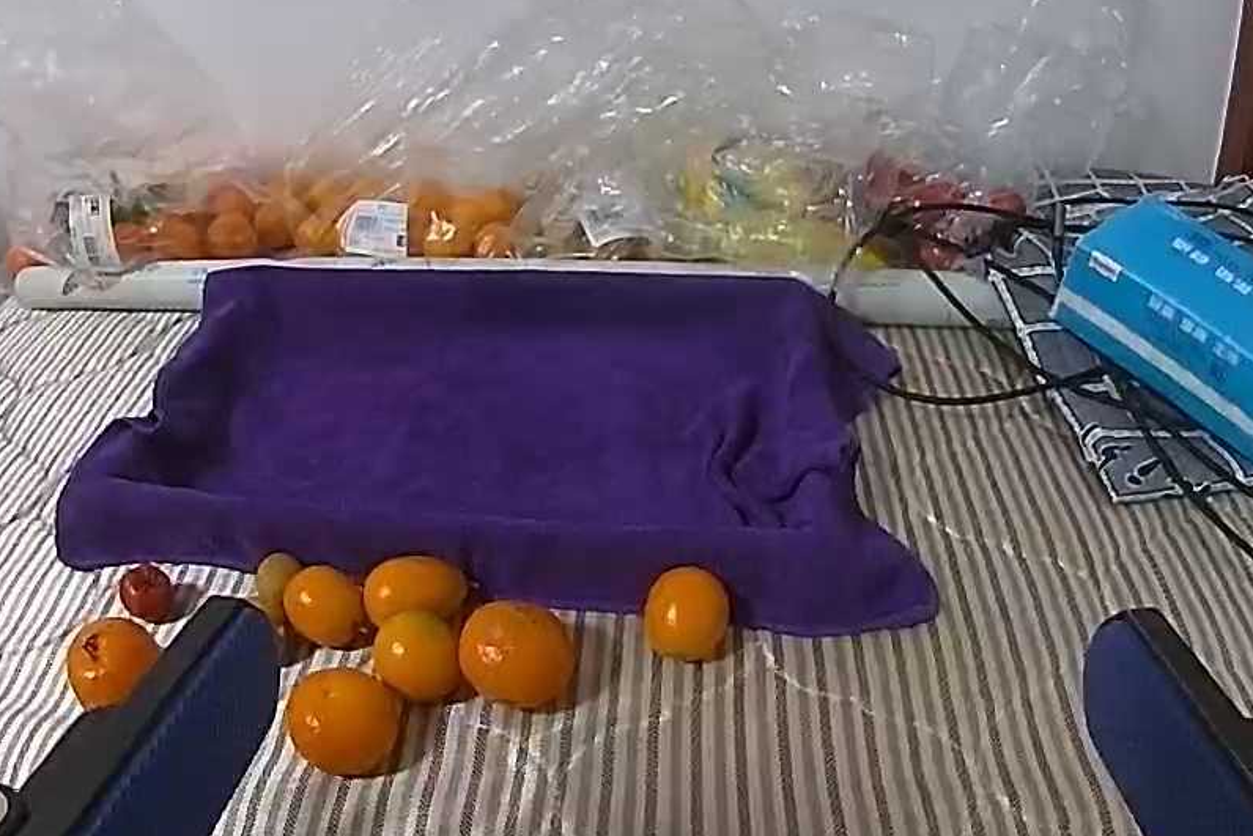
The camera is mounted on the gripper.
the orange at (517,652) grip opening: 4 centimeters
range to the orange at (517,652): 33 centimeters
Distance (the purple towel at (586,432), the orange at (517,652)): 16 centimeters
